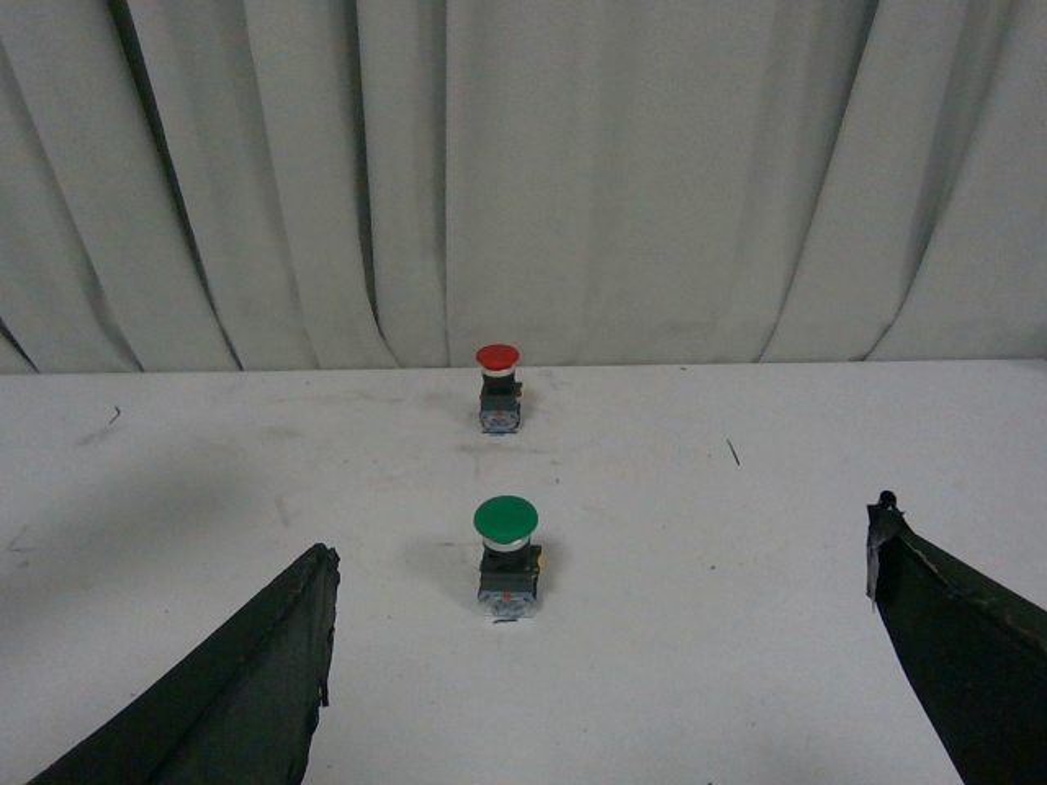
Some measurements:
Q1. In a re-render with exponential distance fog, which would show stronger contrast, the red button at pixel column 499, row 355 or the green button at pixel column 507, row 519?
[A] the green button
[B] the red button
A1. [A]

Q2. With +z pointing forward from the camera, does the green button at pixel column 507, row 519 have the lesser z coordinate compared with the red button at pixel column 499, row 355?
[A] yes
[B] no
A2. [A]

